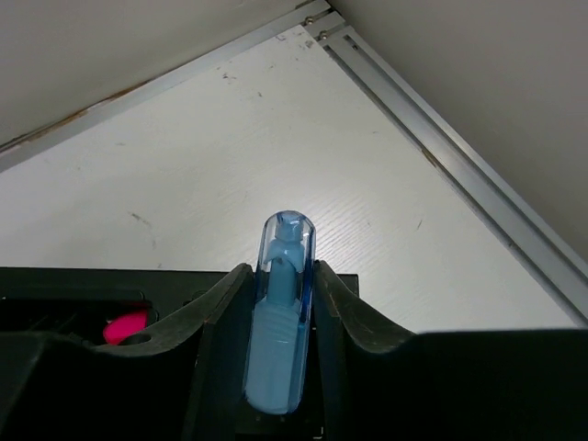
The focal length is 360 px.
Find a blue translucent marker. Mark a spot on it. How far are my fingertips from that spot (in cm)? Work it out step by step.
Where the fingertips would meet: pixel (283, 270), depth ~ 14.9 cm
Blue translucent marker: pixel (278, 344), depth ~ 14.3 cm
Forward = object depth - fingertip depth = 14.3 - 14.9 = -0.6 cm
Right of the fingertips ~ -0.1 cm
Down from the fingertips ~ 2.8 cm
Total distance = sqrt(forward**2 + right**2 + down**2) = sqrt((-0.6)**2 + (-0.1)**2 + 2.8**2) = 2.9 cm
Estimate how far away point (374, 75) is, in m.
0.41
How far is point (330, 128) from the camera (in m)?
0.37
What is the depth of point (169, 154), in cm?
35.6
